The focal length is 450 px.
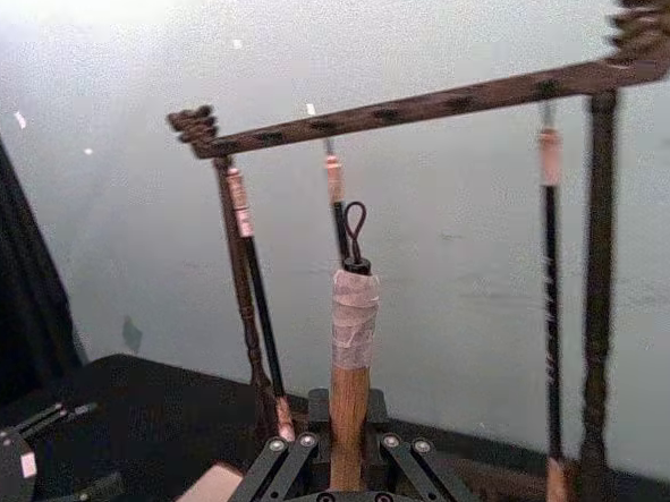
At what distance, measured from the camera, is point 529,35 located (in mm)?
345

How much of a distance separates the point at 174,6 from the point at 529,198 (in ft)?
1.479

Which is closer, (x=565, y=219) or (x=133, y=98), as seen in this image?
(x=565, y=219)

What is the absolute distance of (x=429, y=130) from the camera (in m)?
0.408

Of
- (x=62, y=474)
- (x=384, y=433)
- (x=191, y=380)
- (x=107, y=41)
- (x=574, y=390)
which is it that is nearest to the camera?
(x=384, y=433)

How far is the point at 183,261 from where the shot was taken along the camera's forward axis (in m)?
0.655

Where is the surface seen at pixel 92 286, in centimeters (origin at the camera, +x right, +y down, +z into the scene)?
(-45.7, 6.6, 82.5)

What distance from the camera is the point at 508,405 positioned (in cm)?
44.6

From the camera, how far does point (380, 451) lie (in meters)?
0.131

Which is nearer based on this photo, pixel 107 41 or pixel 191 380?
pixel 107 41

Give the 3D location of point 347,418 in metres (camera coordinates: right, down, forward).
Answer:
(0.004, 0.053, 0.139)

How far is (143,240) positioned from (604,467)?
0.648 m

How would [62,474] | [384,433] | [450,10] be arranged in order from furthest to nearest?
1. [62,474]
2. [450,10]
3. [384,433]

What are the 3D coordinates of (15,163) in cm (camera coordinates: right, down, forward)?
(-61.5, -16.8, 84.1)

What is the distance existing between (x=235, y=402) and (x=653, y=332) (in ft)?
1.585

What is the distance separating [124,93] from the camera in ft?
2.011

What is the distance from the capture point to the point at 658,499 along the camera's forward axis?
1.199 ft

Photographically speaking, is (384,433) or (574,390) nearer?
(384,433)

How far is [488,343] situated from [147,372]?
0.570 meters

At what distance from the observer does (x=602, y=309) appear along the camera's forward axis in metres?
0.223

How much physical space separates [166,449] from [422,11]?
1.793ft

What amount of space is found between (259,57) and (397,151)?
18.7 centimetres

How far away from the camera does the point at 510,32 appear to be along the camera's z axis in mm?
351
